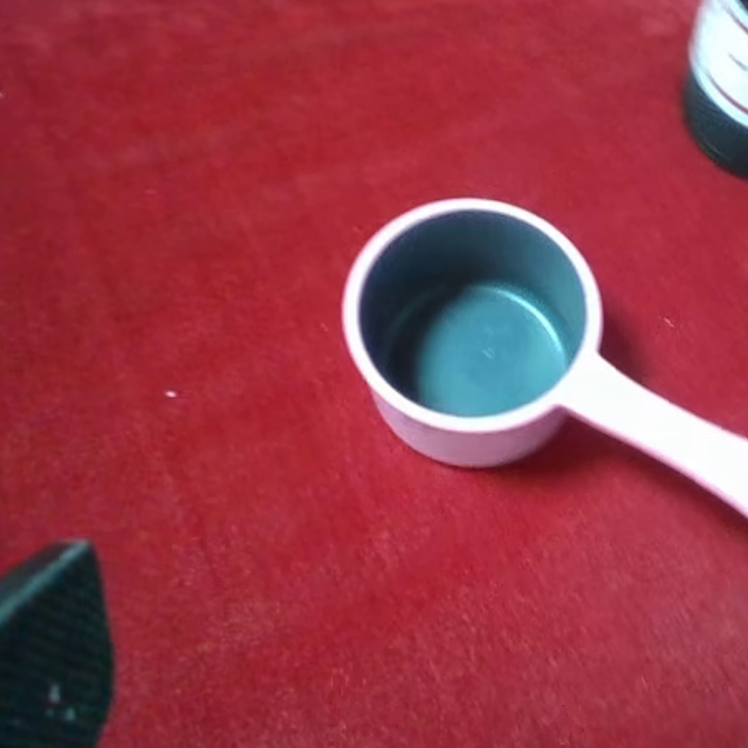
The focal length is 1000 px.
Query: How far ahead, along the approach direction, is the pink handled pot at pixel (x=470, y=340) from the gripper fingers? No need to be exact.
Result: 26 cm
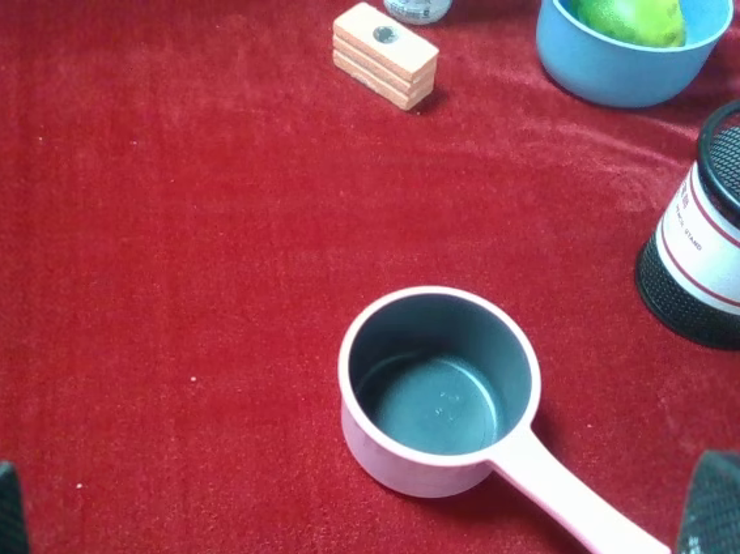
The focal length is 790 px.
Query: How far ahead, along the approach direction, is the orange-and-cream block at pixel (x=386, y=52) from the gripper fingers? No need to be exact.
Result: 41 cm
